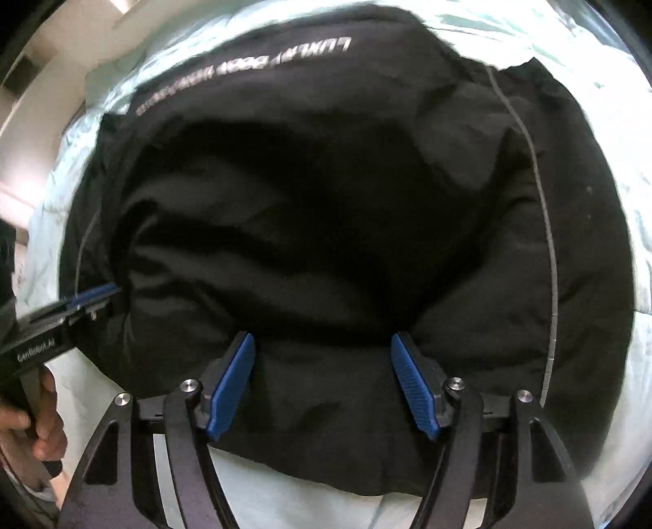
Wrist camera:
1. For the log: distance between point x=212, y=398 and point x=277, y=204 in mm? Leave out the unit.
92
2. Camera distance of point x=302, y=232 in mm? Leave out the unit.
120
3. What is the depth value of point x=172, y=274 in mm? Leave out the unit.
124
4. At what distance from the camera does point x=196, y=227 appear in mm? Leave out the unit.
121
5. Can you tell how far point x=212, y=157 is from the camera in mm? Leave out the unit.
122
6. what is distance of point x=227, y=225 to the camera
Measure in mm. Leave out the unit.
120
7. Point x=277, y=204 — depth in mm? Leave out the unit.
119
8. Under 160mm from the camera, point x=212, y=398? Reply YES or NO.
YES
